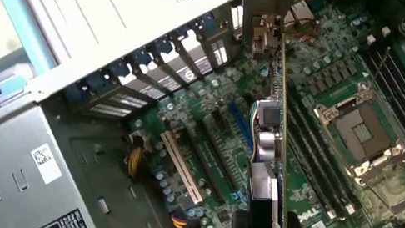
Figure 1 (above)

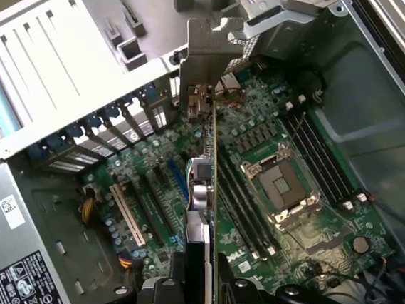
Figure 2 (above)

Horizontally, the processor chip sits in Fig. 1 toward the right.
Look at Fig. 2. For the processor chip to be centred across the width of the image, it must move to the left.
